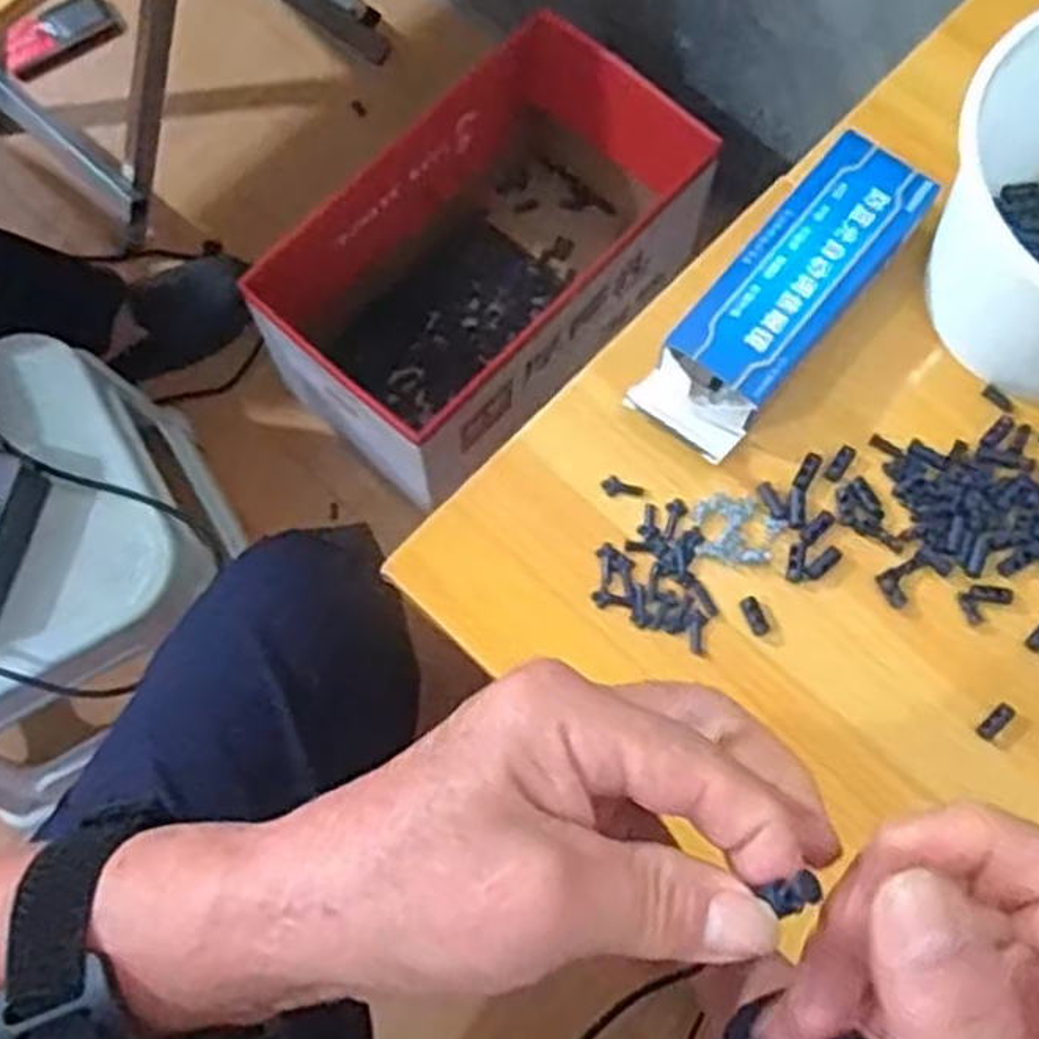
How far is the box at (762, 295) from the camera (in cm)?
53.3
